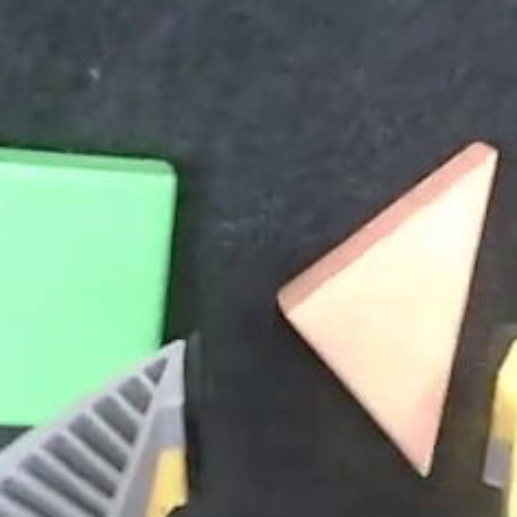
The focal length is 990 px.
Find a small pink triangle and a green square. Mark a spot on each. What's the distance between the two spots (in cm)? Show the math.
Small pink triangle: pixel (406, 296), depth ≈ 13.9 cm
Green square: pixel (25, 283), depth ≈ 12.9 cm
Difference in the image plane ≈ 5.1 cm
Depth difference = 13.9 - 12.9 = 1.0 cm
Distance = √(difference in the image plane² + depth difference²) = √(5.1² + 1.0²) = 5.2 cm
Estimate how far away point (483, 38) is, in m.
0.13
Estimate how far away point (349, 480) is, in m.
0.15
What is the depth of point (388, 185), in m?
0.14
